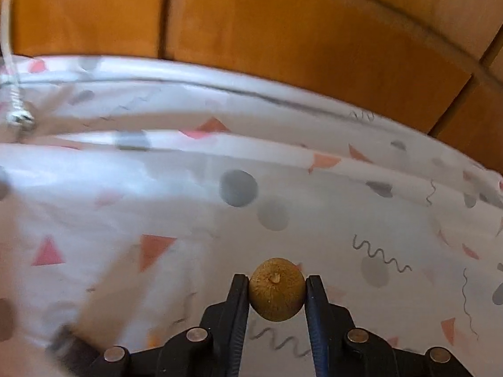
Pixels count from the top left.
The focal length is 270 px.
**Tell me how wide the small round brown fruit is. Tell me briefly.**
Edge to edge, the small round brown fruit spans 23mm.

